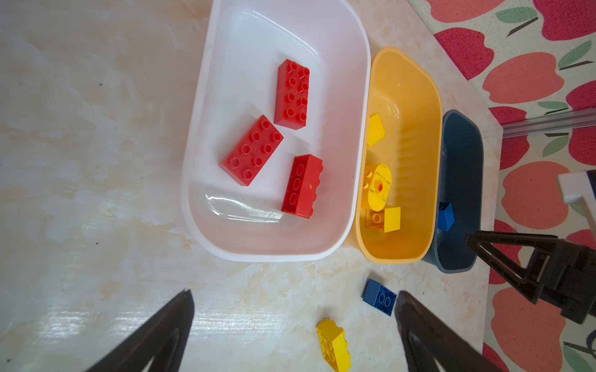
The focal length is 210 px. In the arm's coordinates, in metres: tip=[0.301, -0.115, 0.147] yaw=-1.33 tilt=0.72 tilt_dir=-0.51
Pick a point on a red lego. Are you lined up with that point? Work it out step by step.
Red lego: at (245, 160)
Going straight down, the gripper lands at: (242, 258)
Gap right in the picture ≈ 0.016 m
Gap up in the picture ≈ 0.075 m
Picture right, in the arm's axes = (cos(yaw), sin(yaw)) = (cos(-1.33), sin(-1.33)) = (0.238, -0.971)
Picture up, in the arm's axes = (-sin(yaw), cos(yaw)) = (0.971, 0.238)
Move = gap right · picture right + gap up · picture up = 0.016 · (0.238, -0.971) + 0.075 · (0.971, 0.238) = (0.077, 0.002) m
Target = tip + move = (0.301, -0.115) + (0.077, 0.002) = (0.378, -0.113) m
Length of the move = √(0.077² + 0.002²) = 0.077 m
Lined up (within 0.02 m)? 0.077 ≥ 0.02, so no
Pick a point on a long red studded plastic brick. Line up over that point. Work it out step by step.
Long red studded plastic brick: at (307, 167)
Going straight down, the gripper lands at: (242, 258)
Gap right in the picture ≈ 0.081 m
Gap up in the picture ≈ 0.072 m
Picture right, in the arm's axes = (cos(yaw), sin(yaw)) = (cos(-1.33), sin(-1.33)) = (0.238, -0.971)
Picture up, in the arm's axes = (-sin(yaw), cos(yaw)) = (0.971, 0.238)
Move = gap right · picture right + gap up · picture up = 0.081 · (0.238, -0.971) + 0.072 · (0.971, 0.238) = (0.089, -0.062) m
Target = tip + move = (0.301, -0.115) + (0.089, -0.062) = (0.390, -0.177) m
Length of the move = √(0.089² + (-0.062)²) = 0.108 m
Lined up before the move (within 0.02 m)? 0.108 ≥ 0.02, so no
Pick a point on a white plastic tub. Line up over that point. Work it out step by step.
White plastic tub: at (259, 33)
Going straight down, the gripper lands at: (242, 258)
Gap right in the picture ≈ 0.035 m
Gap up in the picture ≈ 0.212 m
Picture right, in the arm's axes = (cos(yaw), sin(yaw)) = (cos(-1.33), sin(-1.33)) = (0.238, -0.971)
Picture up, in the arm's axes = (-sin(yaw), cos(yaw)) = (0.971, 0.238)
Move = gap right · picture right + gap up · picture up = 0.035 · (0.238, -0.971) + 0.212 · (0.971, 0.238) = (0.214, 0.016) m
Target = tip + move = (0.301, -0.115) + (0.214, 0.016) = (0.515, -0.099) m
Length of the move = √(0.214² + 0.016²) = 0.215 m
Lined up before the move (within 0.02 m)? 0.215 ≥ 0.02, so no
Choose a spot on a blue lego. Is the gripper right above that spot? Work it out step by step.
Blue lego: at (379, 297)
Going straight down, the gripper lands at: (242, 258)
Gap right in the picture ≈ 0.220 m
Gap up in the picture ≈ -0.099 m
Picture right, in the arm's axes = (cos(yaw), sin(yaw)) = (cos(-1.33), sin(-1.33)) = (0.238, -0.971)
Picture up, in the arm's axes = (-sin(yaw), cos(yaw)) = (0.971, 0.238)
Move = gap right · picture right + gap up · picture up = 0.220 · (0.238, -0.971) + (-0.099) · (0.971, 0.238) = (-0.044, -0.237) m
Target = tip + move = (0.301, -0.115) + (-0.044, -0.237) = (0.257, -0.352) m
Length of the move = √((-0.044)² + (-0.237)²) = 0.241 m
Lined up (within 0.02 m)? 0.241 ≥ 0.02, so no
